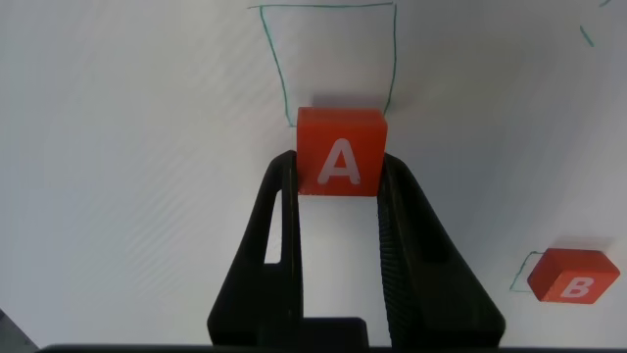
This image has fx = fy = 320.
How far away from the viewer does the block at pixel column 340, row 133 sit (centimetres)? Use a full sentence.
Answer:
Looking through the camera, the block at pixel column 340, row 133 is about 11.0 cm away.
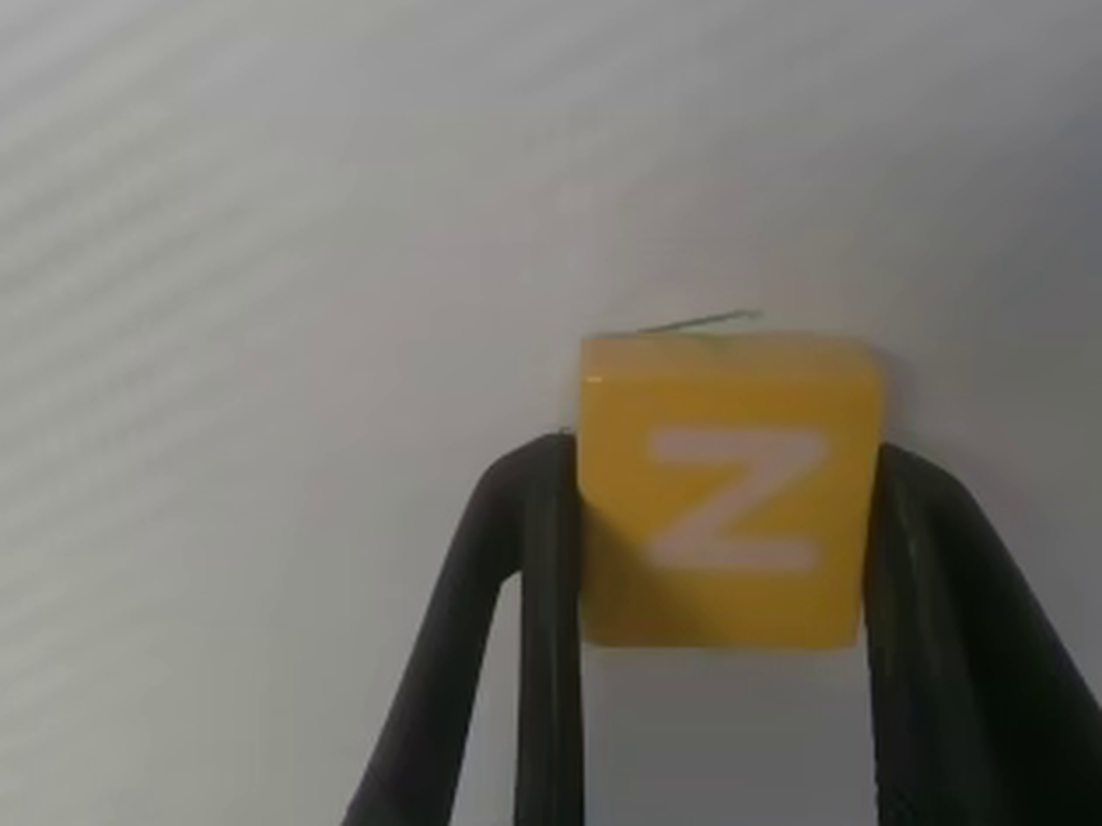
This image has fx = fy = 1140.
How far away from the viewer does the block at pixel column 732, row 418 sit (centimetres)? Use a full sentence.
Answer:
Looking through the camera, the block at pixel column 732, row 418 is about 11.2 cm away.
